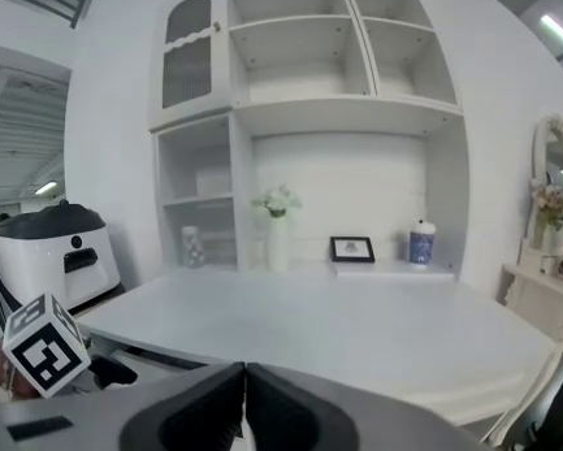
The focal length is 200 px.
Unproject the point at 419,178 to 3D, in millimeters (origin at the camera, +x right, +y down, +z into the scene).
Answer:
(549, -202, 733)

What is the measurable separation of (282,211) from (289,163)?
26.5 centimetres

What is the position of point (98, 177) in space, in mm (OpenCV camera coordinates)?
(-1081, -352, 897)

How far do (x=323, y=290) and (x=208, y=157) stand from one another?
2.315 ft

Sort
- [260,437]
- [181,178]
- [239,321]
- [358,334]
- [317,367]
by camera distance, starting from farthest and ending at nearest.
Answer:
[181,178] > [239,321] > [358,334] > [317,367] > [260,437]

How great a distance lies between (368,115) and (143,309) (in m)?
0.824

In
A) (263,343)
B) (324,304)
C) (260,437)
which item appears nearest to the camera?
(260,437)

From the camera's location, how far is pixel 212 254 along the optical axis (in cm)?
82.4

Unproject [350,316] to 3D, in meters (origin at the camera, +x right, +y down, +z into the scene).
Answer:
(0.134, 0.165, 0.338)

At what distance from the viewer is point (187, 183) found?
29.56 inches

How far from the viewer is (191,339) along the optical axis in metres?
0.248

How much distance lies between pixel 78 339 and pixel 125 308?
0.263 meters

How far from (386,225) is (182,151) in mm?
851

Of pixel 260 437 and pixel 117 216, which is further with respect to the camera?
pixel 117 216

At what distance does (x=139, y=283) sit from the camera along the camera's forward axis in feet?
3.016

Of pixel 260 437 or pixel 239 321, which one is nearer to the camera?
pixel 260 437

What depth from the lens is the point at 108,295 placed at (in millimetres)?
639

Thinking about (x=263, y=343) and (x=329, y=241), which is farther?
(x=329, y=241)

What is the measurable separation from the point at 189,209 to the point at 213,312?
52.5cm

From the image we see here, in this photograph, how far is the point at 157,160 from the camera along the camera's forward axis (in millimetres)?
572

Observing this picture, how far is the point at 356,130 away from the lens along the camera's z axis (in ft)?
2.405

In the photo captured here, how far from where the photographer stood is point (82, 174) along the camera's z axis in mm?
916

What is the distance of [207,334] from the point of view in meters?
0.265
